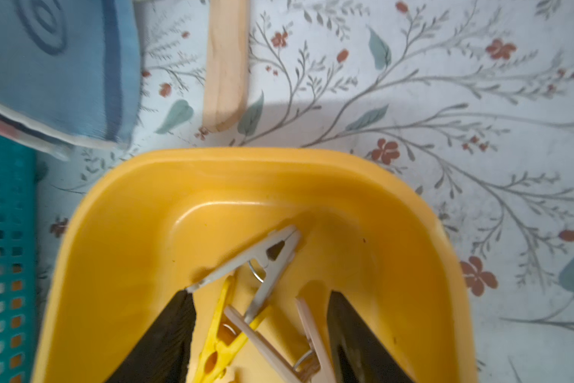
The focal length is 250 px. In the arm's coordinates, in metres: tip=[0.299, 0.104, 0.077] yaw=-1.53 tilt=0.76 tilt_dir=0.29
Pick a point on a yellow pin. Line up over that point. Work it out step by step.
Yellow pin: at (215, 349)
Going straight down, the gripper lands at: (283, 282)
Gap right in the image ≈ -0.037 m
Gap up in the image ≈ -0.033 m
Image right, in the arm's axes = (cos(yaw), sin(yaw)) = (cos(-1.53), sin(-1.53)) = (0.041, -0.999)
Image up, in the arm's axes = (-sin(yaw), cos(yaw)) = (0.999, 0.041)
Move = gap right × image right + gap up × image up = -0.037 × (0.041, -0.999) + (-0.033) × (0.999, 0.041) = (-0.034, 0.036) m
New position = tip + move = (0.299, 0.104) + (-0.034, 0.036) = (0.265, 0.140) m
Length of the move = √((-0.034)² + 0.036²) = 0.050 m
Lined up to begin with (within 0.02 m)? 0.050 ≥ 0.02, so no
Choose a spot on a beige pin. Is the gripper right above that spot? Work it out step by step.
Beige pin: at (252, 255)
Going straight down, the gripper lands at: (283, 282)
Gap right in the image ≈ -0.015 m
Gap up in the image ≈ 0.015 m
Image right, in the arm's axes = (cos(yaw), sin(yaw)) = (cos(-1.53), sin(-1.53)) = (0.041, -0.999)
Image up, in the arm's axes = (-sin(yaw), cos(yaw)) = (0.999, 0.041)
Move = gap right × image right + gap up × image up = -0.015 × (0.041, -0.999) + 0.015 × (0.999, 0.041) = (0.014, 0.016) m
New position = tip + move = (0.299, 0.104) + (0.014, 0.016) = (0.313, 0.120) m
Length of the move = √(0.014² + 0.016²) = 0.021 m
Lined up (within 0.02 m)? 0.021 ≥ 0.02, so no
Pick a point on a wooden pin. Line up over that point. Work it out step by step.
Wooden pin: at (314, 337)
Going straight down, the gripper lands at: (283, 282)
Gap right in the image ≈ 0.017 m
Gap up in the image ≈ -0.023 m
Image right, in the arm's axes = (cos(yaw), sin(yaw)) = (cos(-1.53), sin(-1.53)) = (0.041, -0.999)
Image up, in the arm's axes = (-sin(yaw), cos(yaw)) = (0.999, 0.041)
Move = gap right × image right + gap up × image up = 0.017 × (0.041, -0.999) + (-0.023) × (0.999, 0.041) = (-0.022, -0.018) m
New position = tip + move = (0.299, 0.104) + (-0.022, -0.018) = (0.277, 0.086) m
Length of the move = √((-0.022)² + (-0.018)²) = 0.028 m
Lined up to begin with (within 0.02 m)? 0.028 ≥ 0.02, so no
